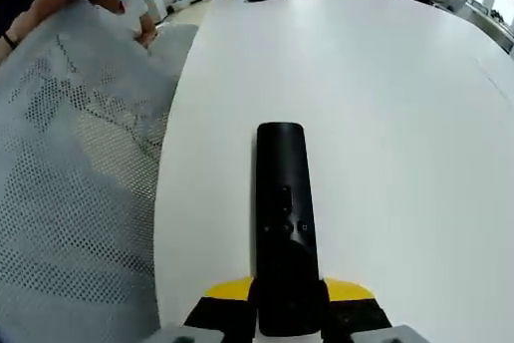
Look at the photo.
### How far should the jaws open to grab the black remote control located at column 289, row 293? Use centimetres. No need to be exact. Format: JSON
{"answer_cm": 4}

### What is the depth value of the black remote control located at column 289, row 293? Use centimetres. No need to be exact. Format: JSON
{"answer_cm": 11}

